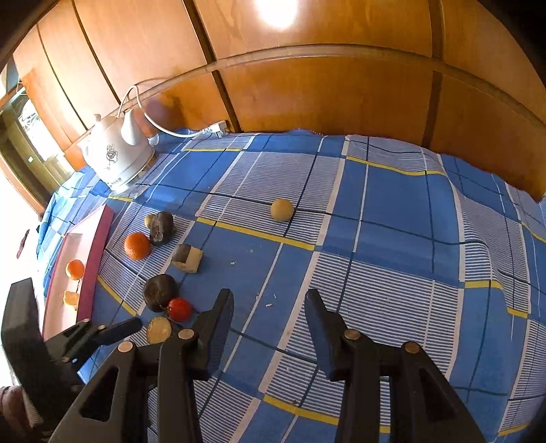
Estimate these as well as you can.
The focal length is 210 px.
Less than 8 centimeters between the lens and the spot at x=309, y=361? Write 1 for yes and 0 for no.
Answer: 0
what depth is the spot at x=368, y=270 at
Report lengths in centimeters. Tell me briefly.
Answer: The camera sees the spot at x=368, y=270 at a depth of 18.6 centimeters.
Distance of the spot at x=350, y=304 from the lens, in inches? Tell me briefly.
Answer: From the viewpoint of this photo, the spot at x=350, y=304 is 6.9 inches away.
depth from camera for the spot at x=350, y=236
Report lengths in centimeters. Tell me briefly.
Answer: In this image, the depth of the spot at x=350, y=236 is roughly 21.0 centimeters.
